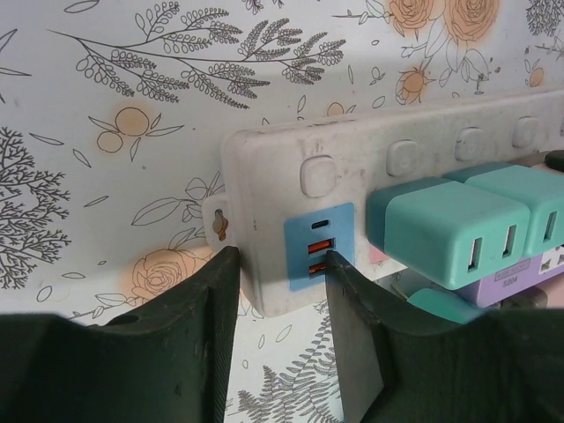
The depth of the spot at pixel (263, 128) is 14.0 centimeters.
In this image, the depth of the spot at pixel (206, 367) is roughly 8.7 centimeters.
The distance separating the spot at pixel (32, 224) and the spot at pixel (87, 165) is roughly 2.9 centimeters.
